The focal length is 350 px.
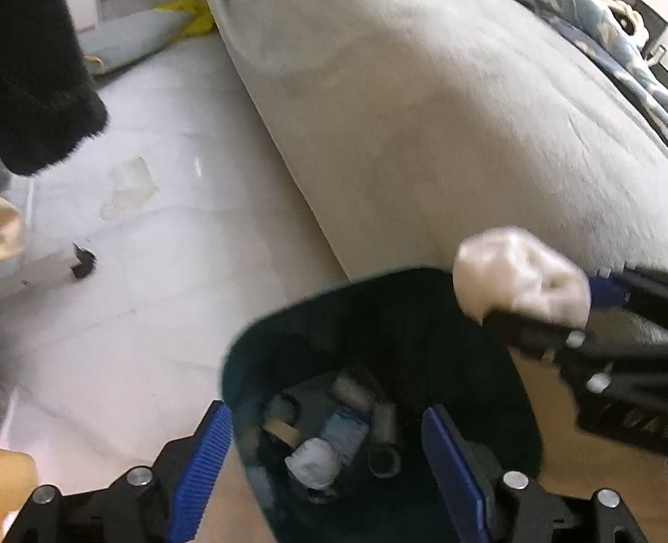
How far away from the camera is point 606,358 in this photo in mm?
94

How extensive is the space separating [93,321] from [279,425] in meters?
0.346

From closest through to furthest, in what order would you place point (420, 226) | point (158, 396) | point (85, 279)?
1. point (420, 226)
2. point (158, 396)
3. point (85, 279)

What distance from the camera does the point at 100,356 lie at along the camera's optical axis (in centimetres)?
44.5

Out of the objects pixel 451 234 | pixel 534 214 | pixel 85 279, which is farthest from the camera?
pixel 85 279

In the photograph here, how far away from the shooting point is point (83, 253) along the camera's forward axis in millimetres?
473

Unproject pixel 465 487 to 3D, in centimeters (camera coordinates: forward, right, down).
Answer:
(6.8, 3.3, 5.1)

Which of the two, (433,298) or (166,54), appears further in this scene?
(166,54)

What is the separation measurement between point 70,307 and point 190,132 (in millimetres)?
460

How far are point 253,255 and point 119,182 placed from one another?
343 mm

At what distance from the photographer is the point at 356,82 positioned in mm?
357

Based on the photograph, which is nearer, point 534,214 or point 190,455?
point 190,455

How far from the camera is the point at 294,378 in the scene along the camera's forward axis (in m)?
0.444

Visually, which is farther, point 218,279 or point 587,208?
point 218,279

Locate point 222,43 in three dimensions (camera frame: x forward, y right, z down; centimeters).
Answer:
(94.0, -35.5, -76.9)

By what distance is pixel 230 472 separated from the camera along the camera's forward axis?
0.417m

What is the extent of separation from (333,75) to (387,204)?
187mm

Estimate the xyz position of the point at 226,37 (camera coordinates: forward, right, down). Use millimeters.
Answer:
(698, -255, -591)

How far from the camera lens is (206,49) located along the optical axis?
91.0 centimetres

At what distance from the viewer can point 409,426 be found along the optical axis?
1.476ft

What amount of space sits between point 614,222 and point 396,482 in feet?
1.391

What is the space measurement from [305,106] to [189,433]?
0.496 meters

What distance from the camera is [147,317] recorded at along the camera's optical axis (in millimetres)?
494
